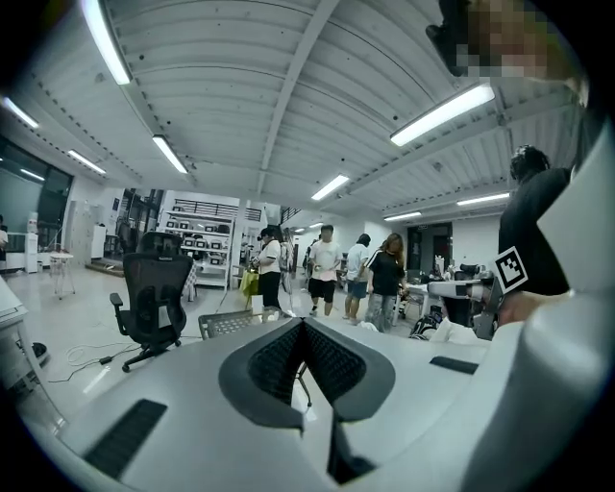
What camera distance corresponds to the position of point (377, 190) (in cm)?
330.8

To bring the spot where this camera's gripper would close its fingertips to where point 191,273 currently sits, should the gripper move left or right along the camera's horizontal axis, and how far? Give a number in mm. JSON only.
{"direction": "left", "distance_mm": 2082}

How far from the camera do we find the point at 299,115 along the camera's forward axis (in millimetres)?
1503

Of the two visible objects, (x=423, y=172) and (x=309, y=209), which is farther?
(x=309, y=209)

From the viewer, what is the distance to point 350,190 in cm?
325.8

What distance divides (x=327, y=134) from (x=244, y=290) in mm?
2865

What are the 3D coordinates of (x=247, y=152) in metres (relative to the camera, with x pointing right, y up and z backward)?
(-1.043, 1.764, -2.314)

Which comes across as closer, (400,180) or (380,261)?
(380,261)

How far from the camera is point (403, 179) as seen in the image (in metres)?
2.556

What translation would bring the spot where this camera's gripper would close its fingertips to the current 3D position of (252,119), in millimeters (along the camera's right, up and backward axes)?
(-722, 1829, -1456)

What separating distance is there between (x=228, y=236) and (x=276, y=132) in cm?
277.8

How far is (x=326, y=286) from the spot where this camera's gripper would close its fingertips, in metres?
2.305

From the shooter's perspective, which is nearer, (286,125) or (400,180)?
(286,125)

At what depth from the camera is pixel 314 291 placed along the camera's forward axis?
2.461 metres

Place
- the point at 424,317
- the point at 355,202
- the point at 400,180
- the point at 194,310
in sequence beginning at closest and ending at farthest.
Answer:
the point at 424,317 < the point at 194,310 < the point at 400,180 < the point at 355,202

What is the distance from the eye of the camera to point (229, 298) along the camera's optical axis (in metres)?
2.934

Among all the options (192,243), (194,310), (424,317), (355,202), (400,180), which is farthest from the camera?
(355,202)

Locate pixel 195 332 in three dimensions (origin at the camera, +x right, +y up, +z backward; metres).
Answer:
(-1.391, -1.109, -1.447)

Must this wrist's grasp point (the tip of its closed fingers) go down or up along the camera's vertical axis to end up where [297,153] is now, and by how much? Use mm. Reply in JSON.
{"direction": "up", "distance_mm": 1734}

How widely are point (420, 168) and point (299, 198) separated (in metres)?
3.363

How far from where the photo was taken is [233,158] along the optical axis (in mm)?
2474

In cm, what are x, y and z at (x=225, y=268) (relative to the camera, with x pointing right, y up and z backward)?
(-198.2, -54.7, -339.4)

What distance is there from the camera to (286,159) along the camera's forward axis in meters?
2.520

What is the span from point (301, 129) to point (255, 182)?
221.2 centimetres

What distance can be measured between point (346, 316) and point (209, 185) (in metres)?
4.983

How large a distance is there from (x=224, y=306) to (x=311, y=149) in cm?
328.0

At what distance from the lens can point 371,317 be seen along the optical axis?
1879mm
